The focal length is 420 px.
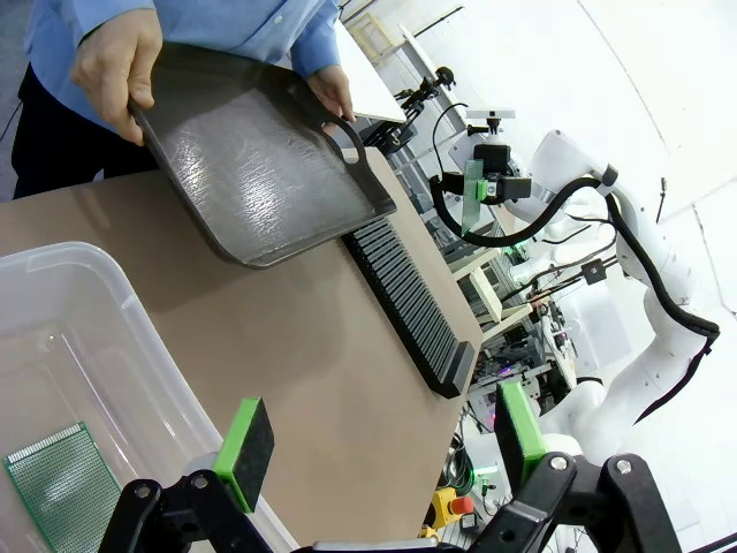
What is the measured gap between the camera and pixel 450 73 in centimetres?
312.1

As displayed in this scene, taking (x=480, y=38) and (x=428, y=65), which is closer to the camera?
(x=428, y=65)

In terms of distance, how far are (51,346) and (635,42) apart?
463.4cm

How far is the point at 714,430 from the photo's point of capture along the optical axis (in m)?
2.594

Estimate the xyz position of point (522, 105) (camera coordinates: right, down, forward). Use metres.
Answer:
(1.502, -1.733, 3.645)

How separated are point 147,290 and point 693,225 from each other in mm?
4749

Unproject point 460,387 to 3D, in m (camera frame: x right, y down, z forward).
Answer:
(0.173, 0.198, 0.760)

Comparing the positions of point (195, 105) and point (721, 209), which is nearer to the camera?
point (195, 105)

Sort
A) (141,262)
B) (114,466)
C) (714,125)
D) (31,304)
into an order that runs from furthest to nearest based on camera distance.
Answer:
(714,125), (141,262), (114,466), (31,304)

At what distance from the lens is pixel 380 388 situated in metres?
0.617

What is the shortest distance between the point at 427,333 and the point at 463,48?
3809 mm

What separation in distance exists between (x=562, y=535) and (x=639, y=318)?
3133 mm

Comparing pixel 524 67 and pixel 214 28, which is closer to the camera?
pixel 214 28

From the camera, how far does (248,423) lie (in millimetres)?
127

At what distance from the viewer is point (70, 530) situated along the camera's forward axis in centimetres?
20.6

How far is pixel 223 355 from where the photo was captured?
0.413m

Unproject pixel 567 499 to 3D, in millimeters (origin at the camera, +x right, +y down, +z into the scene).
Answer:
(53, 58, 93)

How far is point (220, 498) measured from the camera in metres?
0.093

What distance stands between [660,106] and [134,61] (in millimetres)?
4479

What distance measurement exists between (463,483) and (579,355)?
77.48 inches

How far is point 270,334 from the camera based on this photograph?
483 mm

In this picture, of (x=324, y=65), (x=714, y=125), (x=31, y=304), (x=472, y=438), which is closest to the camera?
(x=31, y=304)

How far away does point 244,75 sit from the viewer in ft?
1.778
